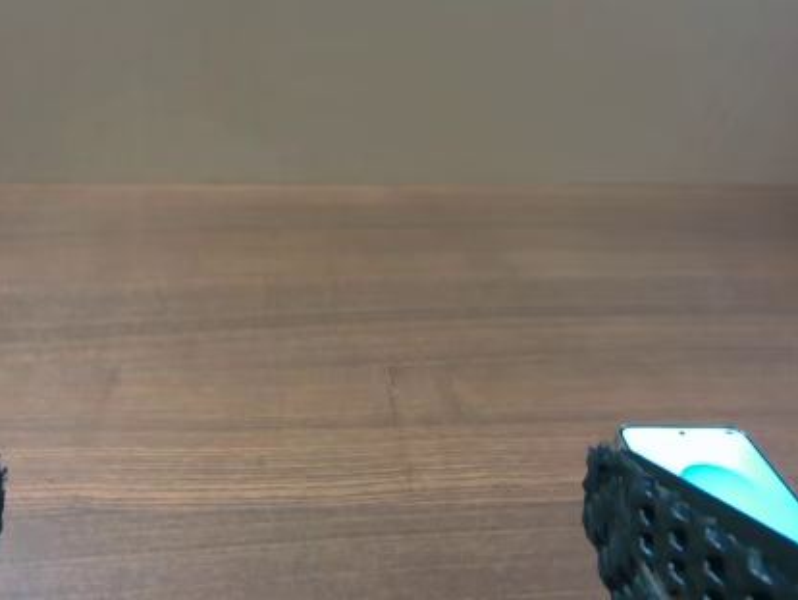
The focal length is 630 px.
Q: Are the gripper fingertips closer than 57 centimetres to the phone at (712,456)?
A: yes
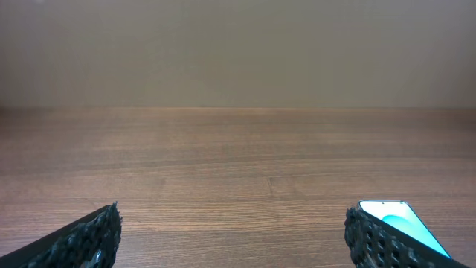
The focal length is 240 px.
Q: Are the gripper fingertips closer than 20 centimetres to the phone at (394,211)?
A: no
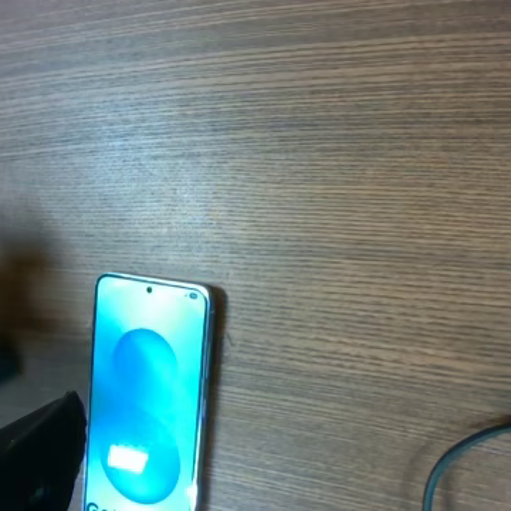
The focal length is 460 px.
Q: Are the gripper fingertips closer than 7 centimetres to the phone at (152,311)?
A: no
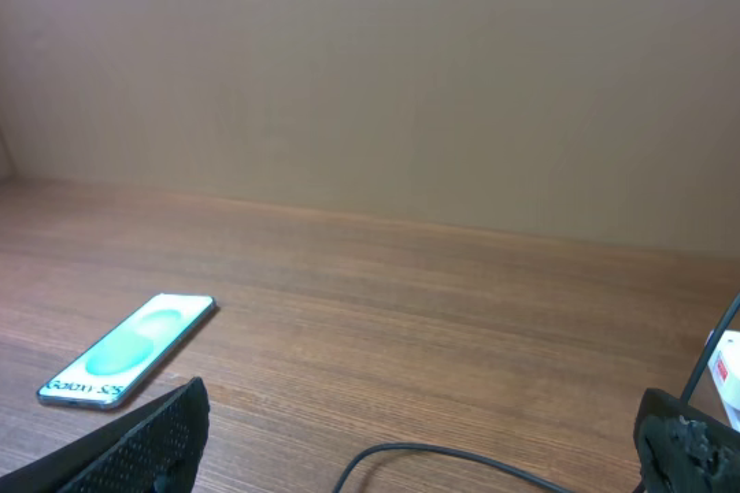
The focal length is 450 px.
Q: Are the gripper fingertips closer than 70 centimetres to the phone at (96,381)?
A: yes
